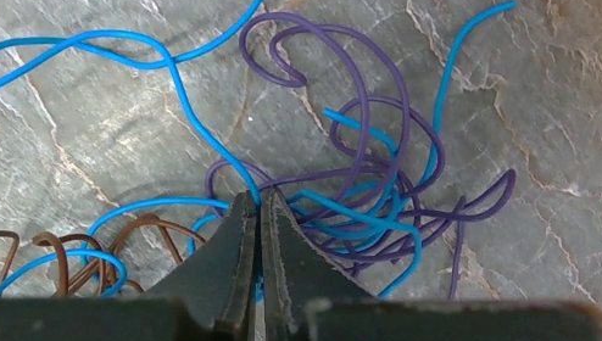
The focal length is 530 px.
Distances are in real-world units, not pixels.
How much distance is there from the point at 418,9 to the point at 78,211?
0.398 ft

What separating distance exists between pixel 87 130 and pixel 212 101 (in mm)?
39

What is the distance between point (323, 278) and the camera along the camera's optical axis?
3.44 inches

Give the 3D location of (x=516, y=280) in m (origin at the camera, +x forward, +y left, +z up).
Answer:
(0.189, -0.073, -0.038)

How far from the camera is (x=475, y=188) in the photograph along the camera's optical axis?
0.173 m

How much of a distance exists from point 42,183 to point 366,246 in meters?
0.105

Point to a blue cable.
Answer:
[118, 34]

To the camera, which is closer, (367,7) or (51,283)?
(367,7)

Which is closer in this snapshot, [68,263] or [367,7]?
[367,7]

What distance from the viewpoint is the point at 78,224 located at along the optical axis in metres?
0.167

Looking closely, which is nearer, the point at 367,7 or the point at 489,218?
the point at 367,7

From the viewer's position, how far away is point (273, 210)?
0.408ft

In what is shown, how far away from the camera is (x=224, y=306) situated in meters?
0.073

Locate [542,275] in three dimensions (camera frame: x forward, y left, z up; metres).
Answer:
(0.188, -0.082, -0.036)

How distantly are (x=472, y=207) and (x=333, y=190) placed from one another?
1.81 inches

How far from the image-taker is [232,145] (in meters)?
0.161

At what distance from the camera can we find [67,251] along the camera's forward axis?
0.167m

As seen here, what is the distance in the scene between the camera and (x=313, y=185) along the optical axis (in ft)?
0.551
